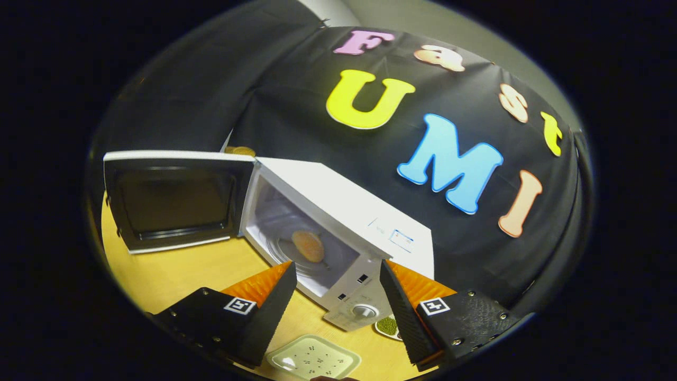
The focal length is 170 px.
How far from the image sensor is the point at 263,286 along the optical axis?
0.300 feet

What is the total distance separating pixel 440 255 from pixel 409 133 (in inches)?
22.56

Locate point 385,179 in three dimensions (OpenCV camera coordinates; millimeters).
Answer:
(181, -70, 642)

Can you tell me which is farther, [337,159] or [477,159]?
[337,159]

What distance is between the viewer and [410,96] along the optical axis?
569 millimetres

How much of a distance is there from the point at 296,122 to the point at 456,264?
1.008m

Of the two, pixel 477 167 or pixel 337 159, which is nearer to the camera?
pixel 477 167

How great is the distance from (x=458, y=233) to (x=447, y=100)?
64.4 centimetres

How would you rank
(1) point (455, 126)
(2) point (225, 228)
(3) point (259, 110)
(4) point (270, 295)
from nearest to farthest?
1. (4) point (270, 295)
2. (2) point (225, 228)
3. (1) point (455, 126)
4. (3) point (259, 110)

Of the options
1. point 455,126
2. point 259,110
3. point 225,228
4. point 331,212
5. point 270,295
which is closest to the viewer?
point 270,295

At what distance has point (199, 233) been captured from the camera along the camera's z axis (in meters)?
0.315

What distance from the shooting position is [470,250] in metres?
0.508

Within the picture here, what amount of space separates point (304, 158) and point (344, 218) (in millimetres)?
572

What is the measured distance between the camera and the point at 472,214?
0.501 meters

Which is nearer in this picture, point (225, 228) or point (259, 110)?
point (225, 228)

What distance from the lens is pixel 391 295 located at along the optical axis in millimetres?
99

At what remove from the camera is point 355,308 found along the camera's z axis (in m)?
0.211

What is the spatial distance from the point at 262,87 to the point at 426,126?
2.676ft

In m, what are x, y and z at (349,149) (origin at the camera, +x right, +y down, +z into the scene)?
(0.043, -0.215, 0.684)

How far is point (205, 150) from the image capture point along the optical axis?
0.673m

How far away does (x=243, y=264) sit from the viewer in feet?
1.180

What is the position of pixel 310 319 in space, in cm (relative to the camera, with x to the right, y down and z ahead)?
(-6.6, 32.3, 28.3)

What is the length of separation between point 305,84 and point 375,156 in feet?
1.724
